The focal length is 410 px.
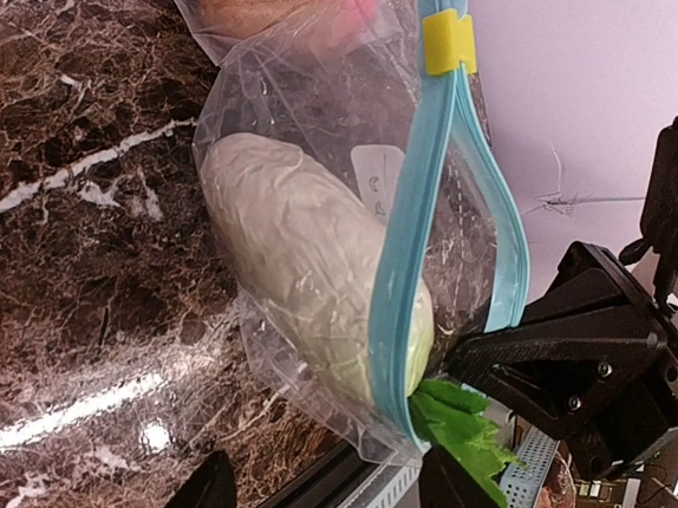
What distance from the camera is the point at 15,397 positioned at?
0.121m

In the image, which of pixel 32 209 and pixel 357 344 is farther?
pixel 32 209

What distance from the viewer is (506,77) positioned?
2.202 feet

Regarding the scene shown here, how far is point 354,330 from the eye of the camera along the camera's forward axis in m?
0.111

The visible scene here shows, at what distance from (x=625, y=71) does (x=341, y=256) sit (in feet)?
2.400

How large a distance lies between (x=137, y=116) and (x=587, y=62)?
732 millimetres

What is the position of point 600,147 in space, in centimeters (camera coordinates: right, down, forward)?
(46.7, -18.8, 60.2)

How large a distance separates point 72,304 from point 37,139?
0.237ft

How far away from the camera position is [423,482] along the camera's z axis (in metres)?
0.090

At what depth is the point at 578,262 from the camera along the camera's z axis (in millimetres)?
172

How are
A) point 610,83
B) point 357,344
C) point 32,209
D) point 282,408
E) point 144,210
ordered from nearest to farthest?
1. point 357,344
2. point 32,209
3. point 144,210
4. point 282,408
5. point 610,83

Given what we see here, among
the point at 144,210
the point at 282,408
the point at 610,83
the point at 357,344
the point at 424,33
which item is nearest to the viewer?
the point at 424,33

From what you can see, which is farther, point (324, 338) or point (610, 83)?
point (610, 83)

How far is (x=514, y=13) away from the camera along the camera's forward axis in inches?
24.81

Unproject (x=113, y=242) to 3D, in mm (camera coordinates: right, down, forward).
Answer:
(-101, -5, 163)

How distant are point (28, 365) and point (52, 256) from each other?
0.155ft

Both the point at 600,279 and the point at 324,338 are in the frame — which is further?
the point at 600,279

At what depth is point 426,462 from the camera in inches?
3.44

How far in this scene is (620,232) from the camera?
61.5cm

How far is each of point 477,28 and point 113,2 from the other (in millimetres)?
722

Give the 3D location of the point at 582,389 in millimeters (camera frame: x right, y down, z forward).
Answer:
(100, 55, 138)

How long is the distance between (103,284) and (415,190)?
143 millimetres

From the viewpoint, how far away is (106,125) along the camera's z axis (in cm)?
15.9
